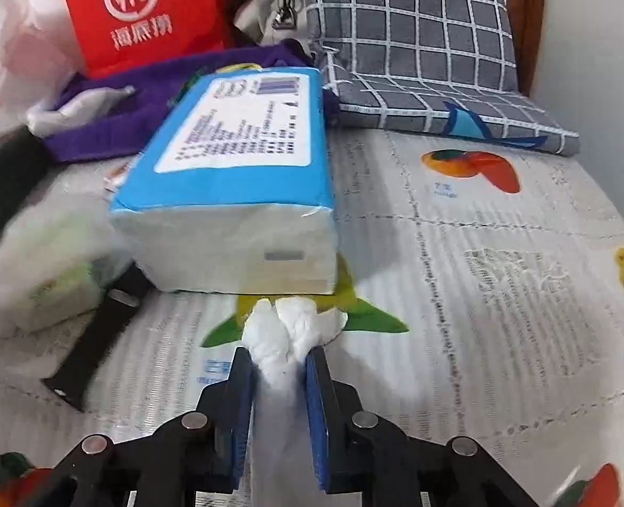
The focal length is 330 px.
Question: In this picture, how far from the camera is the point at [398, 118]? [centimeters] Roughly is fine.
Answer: 24 centimeters from the camera.

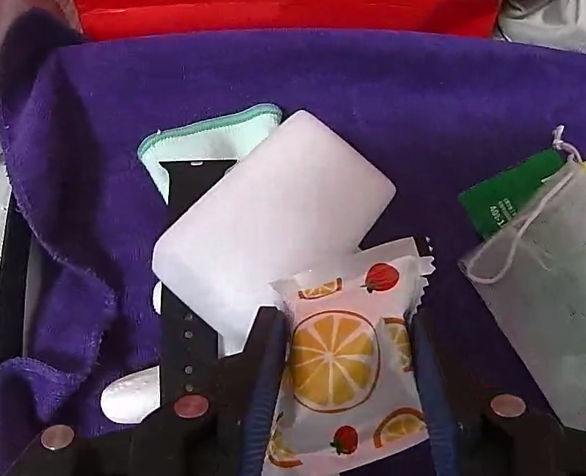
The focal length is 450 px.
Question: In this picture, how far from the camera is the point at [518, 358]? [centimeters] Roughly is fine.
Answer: 17 centimeters from the camera.

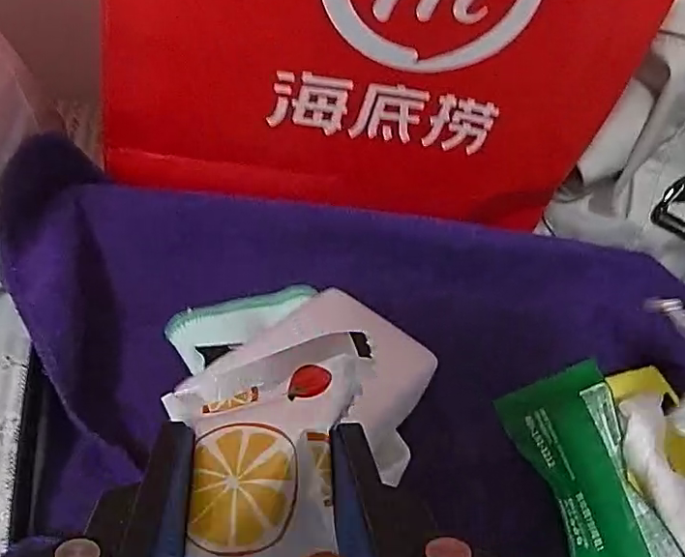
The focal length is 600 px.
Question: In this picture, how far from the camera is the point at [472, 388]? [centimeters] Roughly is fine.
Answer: 27 centimeters from the camera.

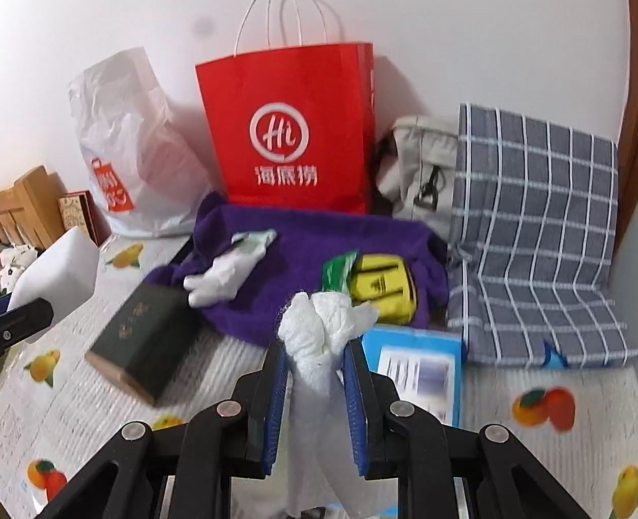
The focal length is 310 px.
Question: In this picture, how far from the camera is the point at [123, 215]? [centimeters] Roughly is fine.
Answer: 45 centimeters from the camera.

